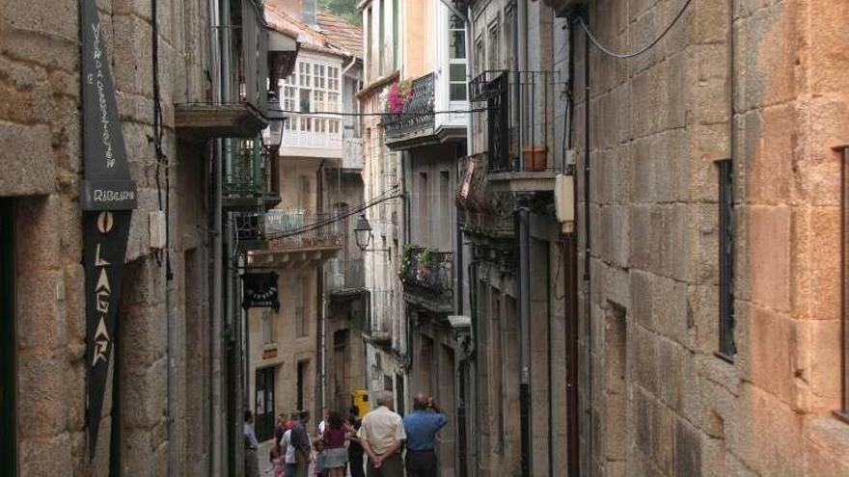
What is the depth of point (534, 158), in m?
13.719
